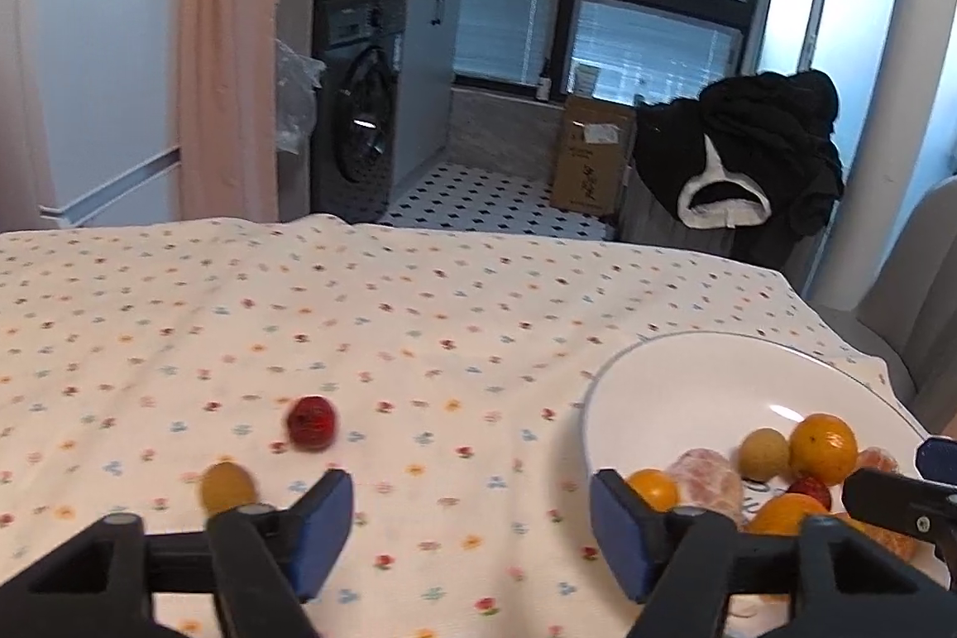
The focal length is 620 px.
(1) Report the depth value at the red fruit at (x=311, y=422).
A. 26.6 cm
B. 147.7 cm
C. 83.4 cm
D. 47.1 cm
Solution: A
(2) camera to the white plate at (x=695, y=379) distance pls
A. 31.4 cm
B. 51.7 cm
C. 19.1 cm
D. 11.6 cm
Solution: A
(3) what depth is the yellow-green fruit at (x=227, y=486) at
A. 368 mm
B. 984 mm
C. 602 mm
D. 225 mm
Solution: D
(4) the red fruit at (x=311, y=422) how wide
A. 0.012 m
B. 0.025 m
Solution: B
